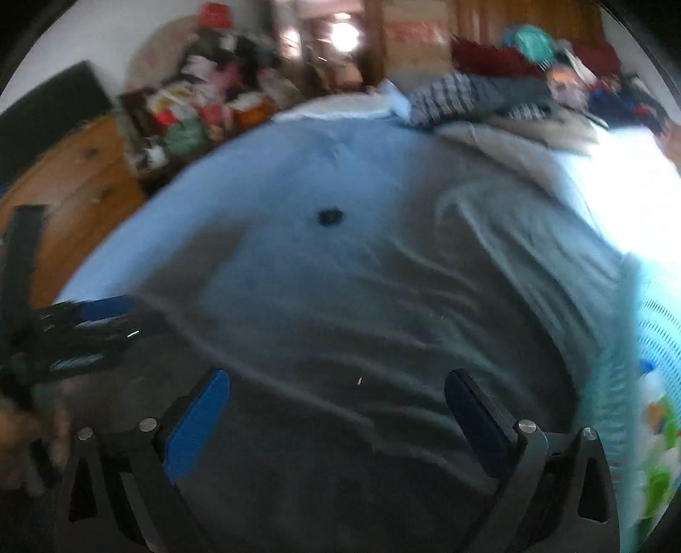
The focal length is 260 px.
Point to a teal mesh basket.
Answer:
[656, 323]

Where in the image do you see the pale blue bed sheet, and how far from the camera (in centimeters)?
(341, 162), 42.2 centimeters

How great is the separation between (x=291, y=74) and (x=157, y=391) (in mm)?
2437

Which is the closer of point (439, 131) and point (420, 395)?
point (420, 395)

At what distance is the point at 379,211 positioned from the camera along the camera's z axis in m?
0.30

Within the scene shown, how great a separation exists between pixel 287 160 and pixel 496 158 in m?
0.44

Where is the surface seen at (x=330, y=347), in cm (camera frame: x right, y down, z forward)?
(-0.4, 3.7, 17.8)

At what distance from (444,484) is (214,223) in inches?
14.16

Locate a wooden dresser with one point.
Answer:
(77,170)

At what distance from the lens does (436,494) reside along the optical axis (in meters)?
0.10

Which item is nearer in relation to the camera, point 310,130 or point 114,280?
point 114,280

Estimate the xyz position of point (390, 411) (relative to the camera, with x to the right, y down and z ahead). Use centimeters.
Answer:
(3.2, 7.0, 14.2)

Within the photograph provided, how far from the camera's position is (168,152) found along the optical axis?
39.19 inches

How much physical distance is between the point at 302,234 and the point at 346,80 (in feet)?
12.48

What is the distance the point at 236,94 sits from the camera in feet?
3.91

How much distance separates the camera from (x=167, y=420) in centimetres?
6.7

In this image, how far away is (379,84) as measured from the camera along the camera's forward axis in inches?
53.66

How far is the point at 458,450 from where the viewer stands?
0.393ft

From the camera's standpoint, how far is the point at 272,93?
4.488 feet

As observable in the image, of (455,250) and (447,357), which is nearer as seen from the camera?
(447,357)
